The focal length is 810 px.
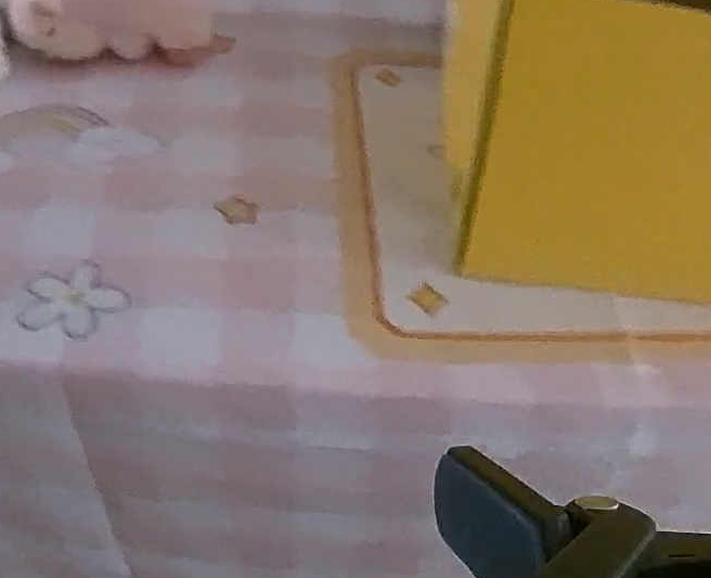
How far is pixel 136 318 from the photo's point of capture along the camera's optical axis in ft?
0.920

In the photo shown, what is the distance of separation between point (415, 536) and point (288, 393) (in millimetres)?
100

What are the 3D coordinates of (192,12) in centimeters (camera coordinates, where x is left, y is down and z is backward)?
(8.0, -14.0, -38.8)

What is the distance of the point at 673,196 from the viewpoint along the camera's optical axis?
0.896ft

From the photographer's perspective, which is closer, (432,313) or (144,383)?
(144,383)

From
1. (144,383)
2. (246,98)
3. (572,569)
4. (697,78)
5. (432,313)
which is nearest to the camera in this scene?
(572,569)

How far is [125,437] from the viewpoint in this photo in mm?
283

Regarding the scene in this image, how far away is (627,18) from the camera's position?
22.8 centimetres

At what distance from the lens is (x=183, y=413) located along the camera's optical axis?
0.272m

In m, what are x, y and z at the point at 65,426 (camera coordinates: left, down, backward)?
(0.105, 0.051, -0.280)

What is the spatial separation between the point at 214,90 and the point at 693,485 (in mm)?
287

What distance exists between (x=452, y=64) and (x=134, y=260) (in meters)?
0.175

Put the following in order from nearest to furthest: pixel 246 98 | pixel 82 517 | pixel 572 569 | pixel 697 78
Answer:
pixel 572 569, pixel 697 78, pixel 82 517, pixel 246 98

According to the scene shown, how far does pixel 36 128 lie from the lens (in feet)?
1.178

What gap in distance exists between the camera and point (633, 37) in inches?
9.16

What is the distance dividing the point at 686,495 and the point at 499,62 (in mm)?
189

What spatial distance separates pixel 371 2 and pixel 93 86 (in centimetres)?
18.5

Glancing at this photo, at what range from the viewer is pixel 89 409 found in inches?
10.72

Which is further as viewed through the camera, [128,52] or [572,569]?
[128,52]

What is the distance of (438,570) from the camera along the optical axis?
0.348m

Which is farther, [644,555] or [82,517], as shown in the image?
[82,517]

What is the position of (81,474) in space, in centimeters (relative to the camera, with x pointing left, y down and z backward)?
(10.6, 7.4, -30.0)
